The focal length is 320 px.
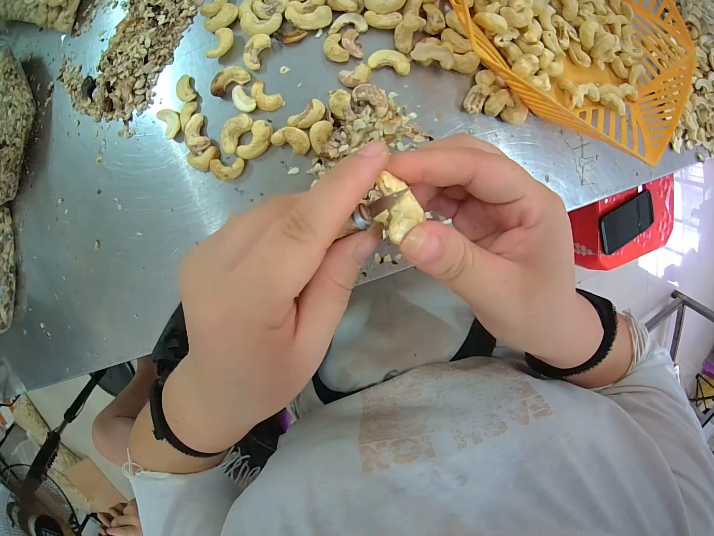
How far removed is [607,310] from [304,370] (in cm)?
19.1

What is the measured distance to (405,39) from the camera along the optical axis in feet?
0.544

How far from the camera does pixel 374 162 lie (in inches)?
4.00

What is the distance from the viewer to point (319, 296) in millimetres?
122

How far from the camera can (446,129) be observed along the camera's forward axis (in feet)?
0.641

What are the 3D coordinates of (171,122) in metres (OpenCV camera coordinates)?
(-0.134, -0.101, 0.181)

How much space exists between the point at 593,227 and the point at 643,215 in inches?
5.43

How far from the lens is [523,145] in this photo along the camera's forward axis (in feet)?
0.654

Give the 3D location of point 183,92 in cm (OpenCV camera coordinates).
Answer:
(-12.4, -12.0, 17.4)

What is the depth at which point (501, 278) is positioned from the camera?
0.365 feet

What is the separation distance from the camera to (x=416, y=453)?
150 millimetres

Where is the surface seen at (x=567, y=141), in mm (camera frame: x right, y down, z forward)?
(165, -101, 197)

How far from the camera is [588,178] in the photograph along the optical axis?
0.679ft

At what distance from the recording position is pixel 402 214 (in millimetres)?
114

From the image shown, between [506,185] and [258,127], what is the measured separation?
0.498 feet
